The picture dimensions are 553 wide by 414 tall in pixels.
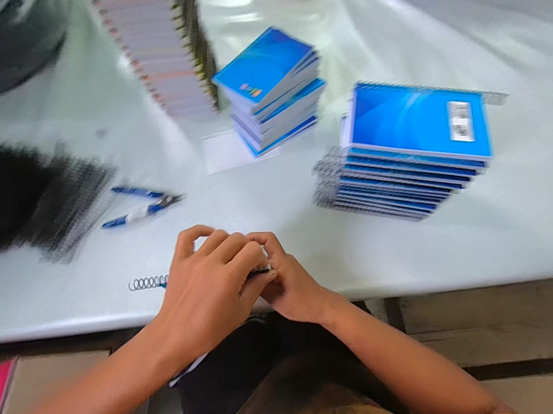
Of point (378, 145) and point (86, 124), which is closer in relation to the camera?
point (378, 145)

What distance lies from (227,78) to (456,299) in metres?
1.072

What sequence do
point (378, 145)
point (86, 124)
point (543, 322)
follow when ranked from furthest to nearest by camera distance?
point (543, 322) > point (86, 124) > point (378, 145)

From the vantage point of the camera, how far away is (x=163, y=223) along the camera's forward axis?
15.70 inches

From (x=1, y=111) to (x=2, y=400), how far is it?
0.540 meters

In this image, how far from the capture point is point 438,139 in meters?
0.248

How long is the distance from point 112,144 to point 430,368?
57.9 centimetres

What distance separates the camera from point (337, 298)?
296 millimetres

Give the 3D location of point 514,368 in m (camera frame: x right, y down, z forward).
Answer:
(0.857, 0.583, 0.900)

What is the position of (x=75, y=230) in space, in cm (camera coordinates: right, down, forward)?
(-32.2, 3.7, 40.0)

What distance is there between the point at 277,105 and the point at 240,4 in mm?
401

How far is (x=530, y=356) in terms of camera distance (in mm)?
837

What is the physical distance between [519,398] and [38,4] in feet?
5.664

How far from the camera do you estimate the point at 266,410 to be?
0.349m

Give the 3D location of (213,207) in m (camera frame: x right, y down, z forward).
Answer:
(-0.103, 0.001, 0.406)

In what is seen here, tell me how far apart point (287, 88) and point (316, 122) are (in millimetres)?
109

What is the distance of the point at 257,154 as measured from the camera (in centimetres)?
43.3

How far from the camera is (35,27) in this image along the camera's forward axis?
0.496m

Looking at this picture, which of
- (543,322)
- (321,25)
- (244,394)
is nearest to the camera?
(244,394)

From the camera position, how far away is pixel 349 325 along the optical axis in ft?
0.921

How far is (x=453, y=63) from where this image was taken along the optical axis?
19.04 inches

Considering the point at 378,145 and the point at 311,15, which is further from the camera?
the point at 311,15

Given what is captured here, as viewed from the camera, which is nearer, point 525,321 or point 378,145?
point 378,145
